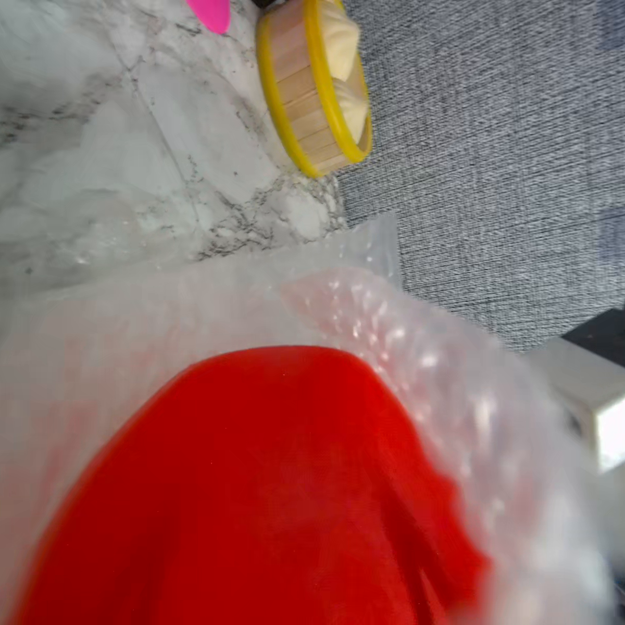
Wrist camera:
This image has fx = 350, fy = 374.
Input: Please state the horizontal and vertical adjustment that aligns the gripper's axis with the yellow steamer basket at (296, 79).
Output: The in-plane displacement from the gripper axis to the yellow steamer basket at (296, 79) amounts to 21 millimeters right and 127 millimeters up.
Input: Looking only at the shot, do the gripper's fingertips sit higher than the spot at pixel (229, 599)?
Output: Yes.
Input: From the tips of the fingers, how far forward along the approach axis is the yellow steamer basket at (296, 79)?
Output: The yellow steamer basket at (296, 79) is 317 millimeters ahead.
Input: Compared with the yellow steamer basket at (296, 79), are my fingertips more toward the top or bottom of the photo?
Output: The fingertips are nearer the bottom of the photo than the yellow steamer basket at (296, 79).
